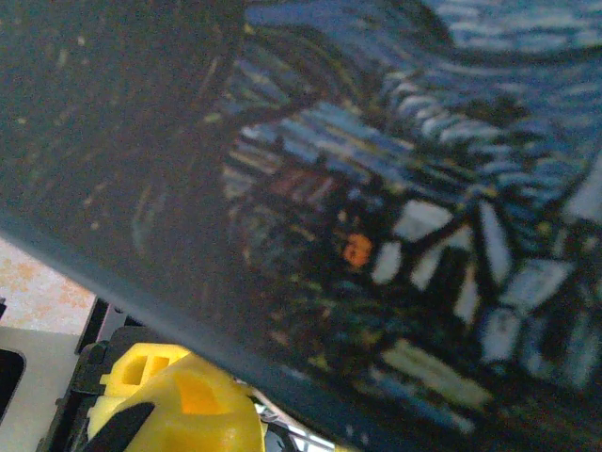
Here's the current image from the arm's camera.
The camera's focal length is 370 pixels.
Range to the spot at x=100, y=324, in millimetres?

Roughly 170 mm from the viewpoint.

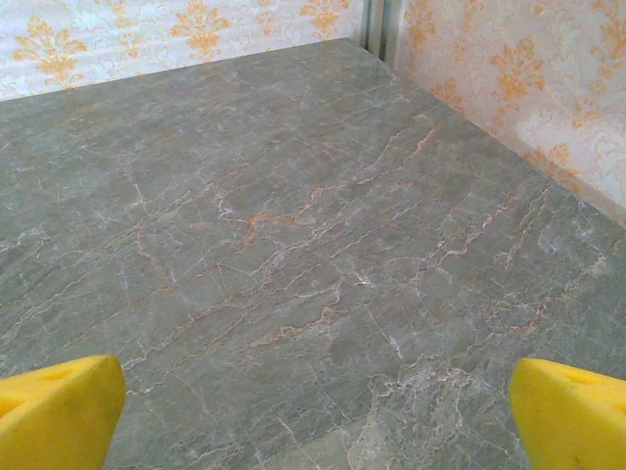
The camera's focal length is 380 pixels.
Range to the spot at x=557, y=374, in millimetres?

Roughly 80 mm from the viewpoint.

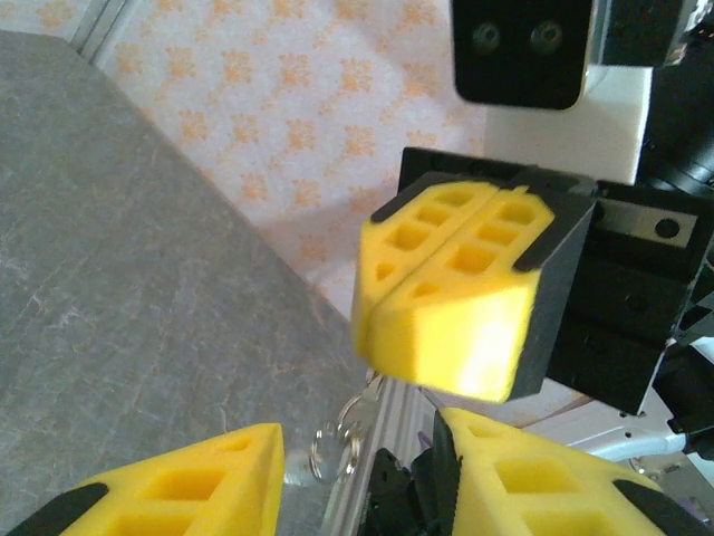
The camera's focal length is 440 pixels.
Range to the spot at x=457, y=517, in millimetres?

Roughly 73 mm from the viewpoint.

